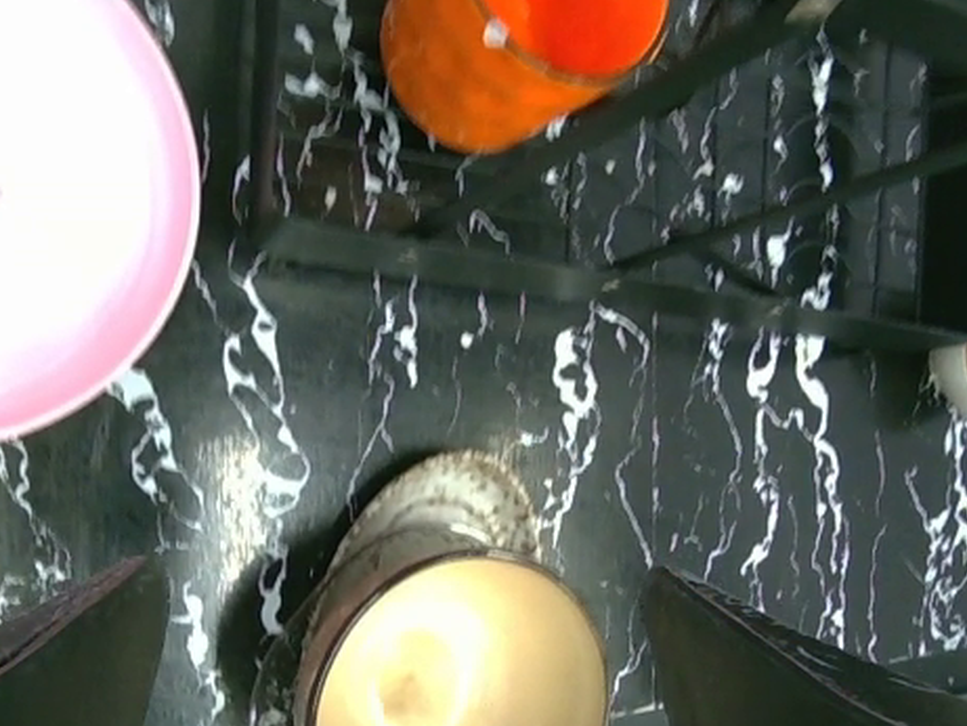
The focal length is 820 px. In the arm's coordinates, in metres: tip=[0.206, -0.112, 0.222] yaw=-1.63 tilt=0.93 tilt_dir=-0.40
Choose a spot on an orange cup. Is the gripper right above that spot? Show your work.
Orange cup: pixel (493, 49)
Where the gripper would land: (202, 516)
Gap right in the image ~ 0.080 m
Gap up in the image ~ 0.169 m
Image right, in the arm's axes = (cos(yaw), sin(yaw)) = (cos(-1.63), sin(-1.63)) = (-0.059, -0.998)
Image up, in the arm's axes = (-sin(yaw), cos(yaw)) = (0.998, -0.059)
Move = gap right * image right + gap up * image up = 0.080 * (-0.059, -0.998) + 0.169 * (0.998, -0.059) = (0.164, -0.090) m
Target = tip + move = (0.206, -0.112) + (0.164, -0.090) = (0.370, -0.202) m
Distance to move = sqrt(0.164**2 + (-0.090)**2) = 0.187 m
Lined up (within 0.02 m)? 0.187 >= 0.02, so no
